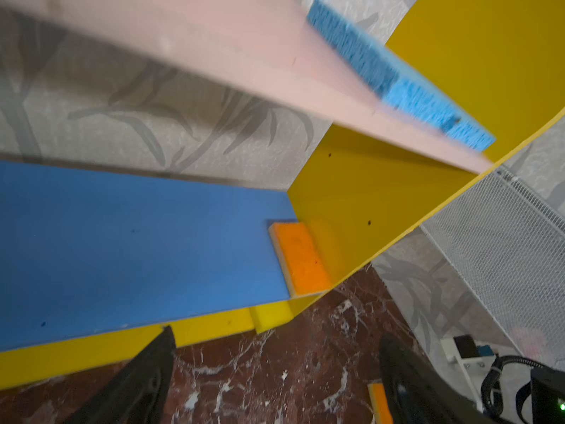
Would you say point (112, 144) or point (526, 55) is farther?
point (112, 144)

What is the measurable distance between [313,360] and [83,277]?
403 millimetres

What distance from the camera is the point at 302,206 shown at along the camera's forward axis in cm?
44.6

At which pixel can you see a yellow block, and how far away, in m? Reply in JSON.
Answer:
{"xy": [270, 315], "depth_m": 0.433}

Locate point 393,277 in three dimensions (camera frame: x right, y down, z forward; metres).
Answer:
(0.340, 0.189, 0.745)

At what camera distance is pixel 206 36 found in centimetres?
7.6

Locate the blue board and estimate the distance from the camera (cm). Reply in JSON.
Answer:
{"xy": [85, 239], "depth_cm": 26.5}

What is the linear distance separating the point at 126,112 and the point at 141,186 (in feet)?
0.520

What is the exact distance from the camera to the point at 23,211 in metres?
0.251

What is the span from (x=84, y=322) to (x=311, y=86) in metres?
0.279

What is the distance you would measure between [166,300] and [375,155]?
0.310 m

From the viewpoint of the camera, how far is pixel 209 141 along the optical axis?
0.520 m

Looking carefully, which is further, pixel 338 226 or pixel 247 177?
pixel 247 177

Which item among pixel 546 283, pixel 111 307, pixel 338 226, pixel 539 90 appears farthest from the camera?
pixel 546 283

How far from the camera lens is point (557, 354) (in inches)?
17.88

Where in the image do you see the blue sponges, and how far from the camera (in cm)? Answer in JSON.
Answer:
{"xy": [396, 80], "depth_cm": 13.9}

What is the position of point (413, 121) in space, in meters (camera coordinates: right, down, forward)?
(0.083, -0.054, 0.154)

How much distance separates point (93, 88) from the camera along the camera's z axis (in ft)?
1.181

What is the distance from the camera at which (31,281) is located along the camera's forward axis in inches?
8.72

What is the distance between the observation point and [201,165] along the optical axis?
1.839 feet
